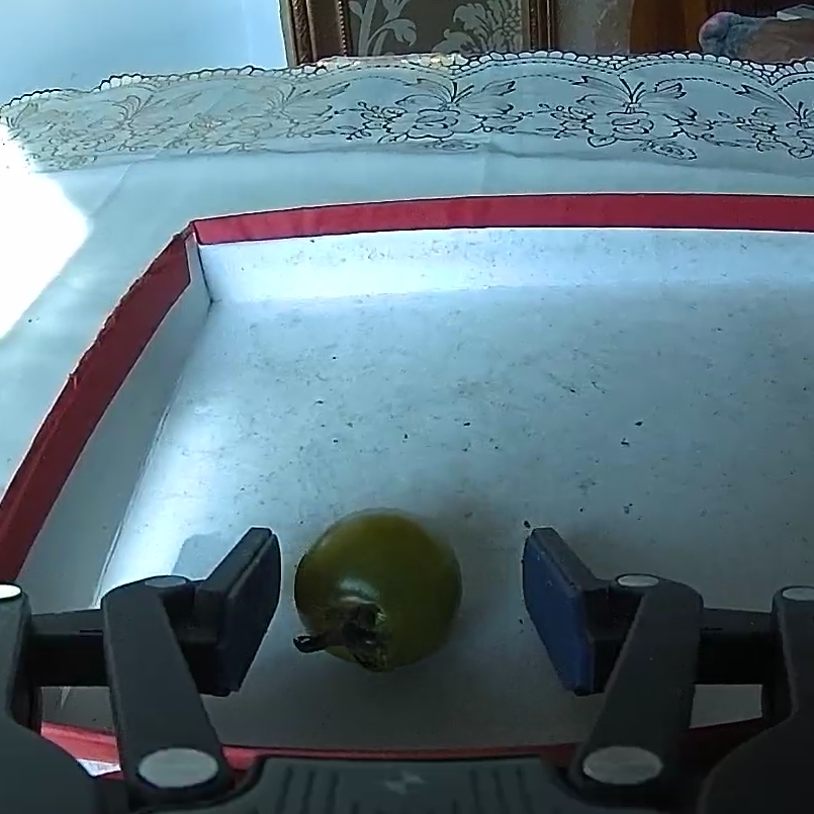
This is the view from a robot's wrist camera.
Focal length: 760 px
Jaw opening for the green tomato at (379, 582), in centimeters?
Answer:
3.3 cm
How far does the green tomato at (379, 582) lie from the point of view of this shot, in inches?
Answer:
5.5 in
